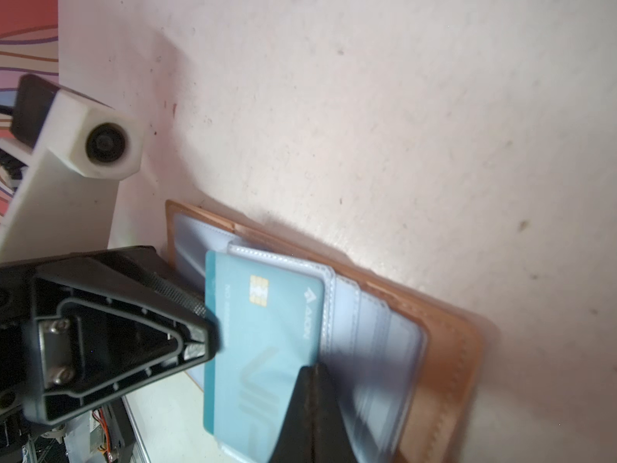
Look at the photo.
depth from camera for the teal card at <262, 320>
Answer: 104 mm.
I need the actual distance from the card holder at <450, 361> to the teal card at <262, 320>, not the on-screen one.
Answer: 66 mm.
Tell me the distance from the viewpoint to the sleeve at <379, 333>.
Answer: 79 mm.
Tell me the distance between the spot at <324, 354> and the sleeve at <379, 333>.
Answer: 23 mm.
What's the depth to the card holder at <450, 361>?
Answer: 72 mm.
